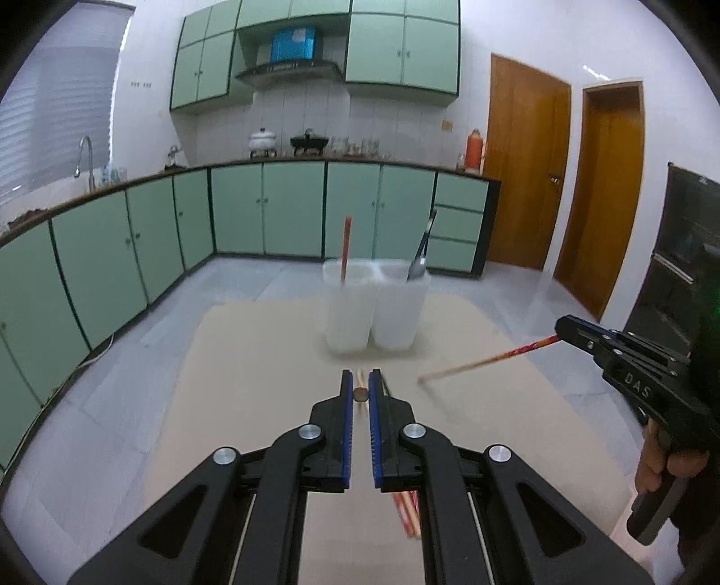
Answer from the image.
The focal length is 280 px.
1. From the camera, how far is the beige table at (252,360), in m?
0.39
2. For my depth test, please say which of the black-handled utensil at (419,260) and the spot at pixel (191,455) is the farther object.
black-handled utensil at (419,260)
3. Which has the lower depth value, the spot at pixel (442,276) or the spot at pixel (410,168)?
spot at pixel (410,168)
4. If I'm looking through this camera, how far away is the spot at pixel (411,257), in m?
1.94
5. Would you say the spot at pixel (199,149) lies more than 1 metre from where the camera is?
yes
6. How long would a straight line from the spot at pixel (411,257) to the beige table at (252,360) be, in m?
1.70
7. Judge whether the spot at pixel (249,110) lies more than 3 metres away from the camera.
no
